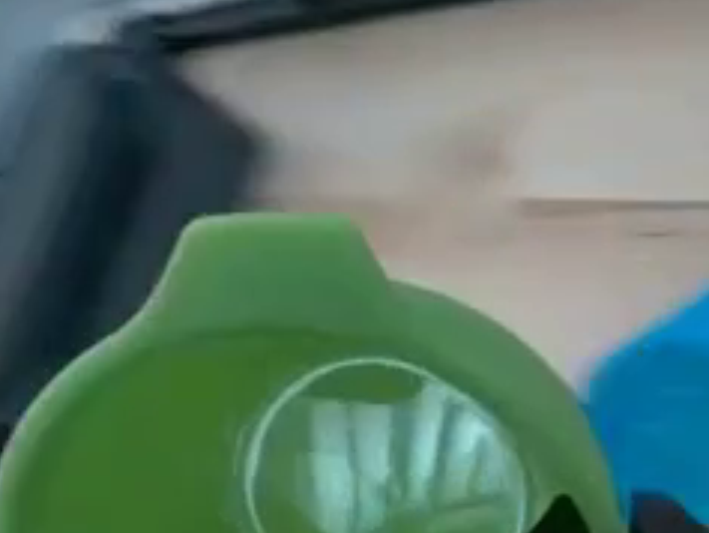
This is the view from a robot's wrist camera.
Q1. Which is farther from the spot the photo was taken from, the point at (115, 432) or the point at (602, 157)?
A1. point at (602, 157)

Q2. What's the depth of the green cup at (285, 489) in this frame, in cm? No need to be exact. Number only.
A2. 13

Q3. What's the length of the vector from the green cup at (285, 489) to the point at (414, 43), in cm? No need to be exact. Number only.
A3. 38

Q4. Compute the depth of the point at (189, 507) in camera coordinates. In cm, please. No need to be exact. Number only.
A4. 12

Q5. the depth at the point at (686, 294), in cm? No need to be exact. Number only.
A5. 32

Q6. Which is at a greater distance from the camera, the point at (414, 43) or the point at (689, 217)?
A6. point at (414, 43)

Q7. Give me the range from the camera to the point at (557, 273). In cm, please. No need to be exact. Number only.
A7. 36

